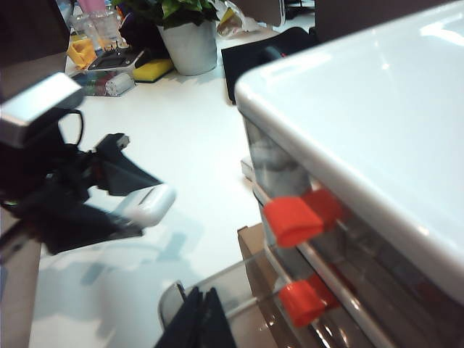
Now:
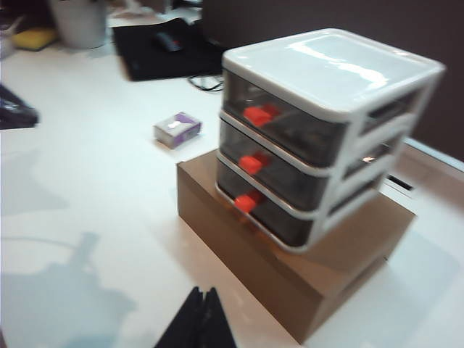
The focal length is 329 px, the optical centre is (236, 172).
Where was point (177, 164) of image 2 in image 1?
[239, 231]
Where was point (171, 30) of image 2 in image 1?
[283, 41]
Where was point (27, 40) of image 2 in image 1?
[144, 73]
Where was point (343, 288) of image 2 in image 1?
out of view
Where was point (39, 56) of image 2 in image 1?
[154, 88]
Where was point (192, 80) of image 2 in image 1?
hidden
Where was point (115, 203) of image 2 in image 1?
[180, 264]
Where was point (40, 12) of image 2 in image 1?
[158, 44]
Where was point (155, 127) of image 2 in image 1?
[242, 162]
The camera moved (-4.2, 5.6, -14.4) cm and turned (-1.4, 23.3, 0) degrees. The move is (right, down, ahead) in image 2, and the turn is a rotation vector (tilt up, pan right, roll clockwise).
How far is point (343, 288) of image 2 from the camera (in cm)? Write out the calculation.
Match in image 1: out of view, so can't triangulate
Depth ≈ 31.2 cm
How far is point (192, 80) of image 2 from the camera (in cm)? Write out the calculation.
Match in image 1: hidden, so can't triangulate
Depth ≈ 83.2 cm
